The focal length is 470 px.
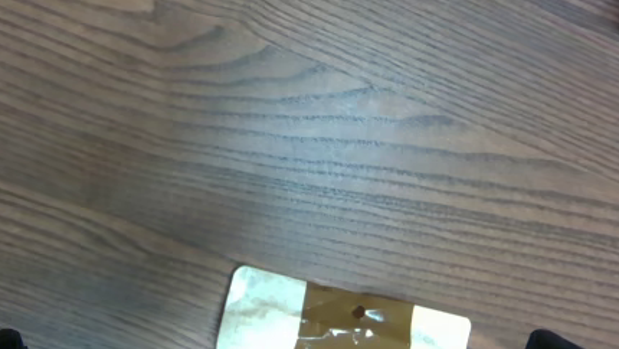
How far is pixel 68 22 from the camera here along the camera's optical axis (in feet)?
0.801

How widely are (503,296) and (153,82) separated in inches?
9.94

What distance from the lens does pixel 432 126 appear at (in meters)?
0.291

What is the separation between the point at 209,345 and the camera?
10.65 inches

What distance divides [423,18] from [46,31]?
0.700ft

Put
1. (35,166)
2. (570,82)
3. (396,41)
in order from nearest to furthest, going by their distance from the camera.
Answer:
(35,166)
(396,41)
(570,82)

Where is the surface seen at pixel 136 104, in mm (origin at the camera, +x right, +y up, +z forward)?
(-97, 39, 254)

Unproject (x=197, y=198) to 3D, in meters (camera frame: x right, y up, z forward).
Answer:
(-0.064, -0.014, 0.264)

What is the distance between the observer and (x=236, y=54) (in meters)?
0.264

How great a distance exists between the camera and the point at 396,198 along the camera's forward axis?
289 millimetres

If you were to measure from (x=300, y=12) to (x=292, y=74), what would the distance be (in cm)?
3.5

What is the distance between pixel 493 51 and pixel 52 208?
0.274 m

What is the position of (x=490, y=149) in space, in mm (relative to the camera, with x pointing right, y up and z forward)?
(110, 15, 300)

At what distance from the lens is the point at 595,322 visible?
32.3cm

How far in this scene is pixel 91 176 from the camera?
0.251 m

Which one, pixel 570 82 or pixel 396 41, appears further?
pixel 570 82

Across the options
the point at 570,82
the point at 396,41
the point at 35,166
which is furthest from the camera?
the point at 570,82

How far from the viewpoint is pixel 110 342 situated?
10.19 inches

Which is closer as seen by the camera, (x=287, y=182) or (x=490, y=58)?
(x=287, y=182)

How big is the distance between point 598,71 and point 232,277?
0.857 ft

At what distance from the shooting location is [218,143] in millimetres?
265

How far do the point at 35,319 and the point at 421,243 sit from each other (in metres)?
0.232

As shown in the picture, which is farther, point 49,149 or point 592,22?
point 592,22
